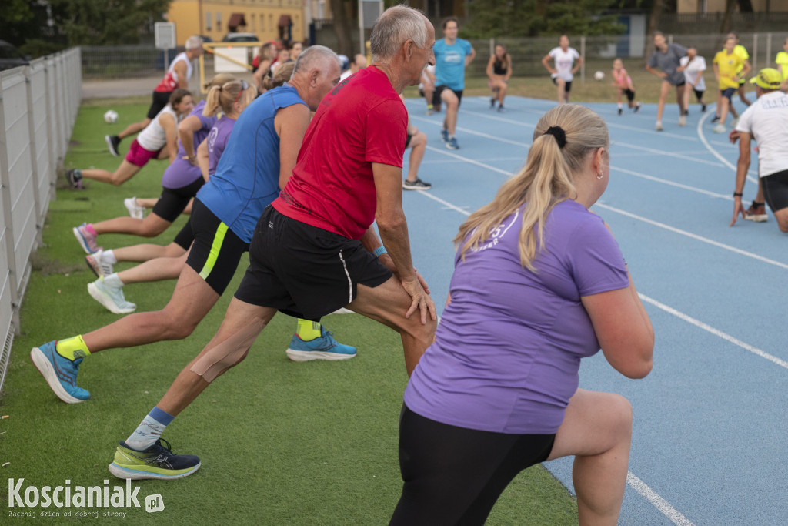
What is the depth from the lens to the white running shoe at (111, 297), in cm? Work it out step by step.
Edges: (94, 281), (134, 311)
True size across the line of sight ≈ 39.3 cm
Apparent size = √((134 − 94)² + (311 − 281)²) = 50 px
Focal length ≈ 830 px
Depth = focal length × true size ÷ apparent size = 830 × 39.3 ÷ 50 = 652.4 cm
